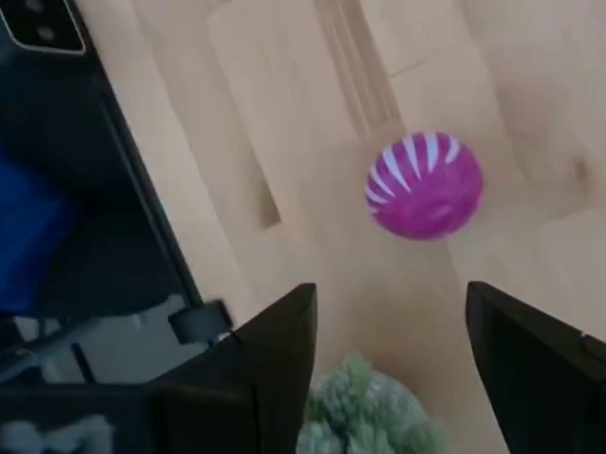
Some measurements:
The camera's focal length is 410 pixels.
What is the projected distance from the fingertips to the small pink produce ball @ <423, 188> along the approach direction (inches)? 2.9in
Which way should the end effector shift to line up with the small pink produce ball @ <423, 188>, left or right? Right
